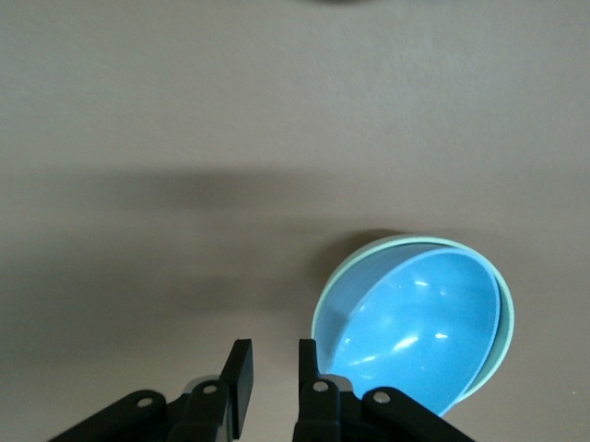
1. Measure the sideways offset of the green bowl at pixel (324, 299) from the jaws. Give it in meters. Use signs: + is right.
0.028
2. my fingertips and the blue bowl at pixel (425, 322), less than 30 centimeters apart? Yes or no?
Yes.
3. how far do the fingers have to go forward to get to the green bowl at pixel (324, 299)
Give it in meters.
0.066
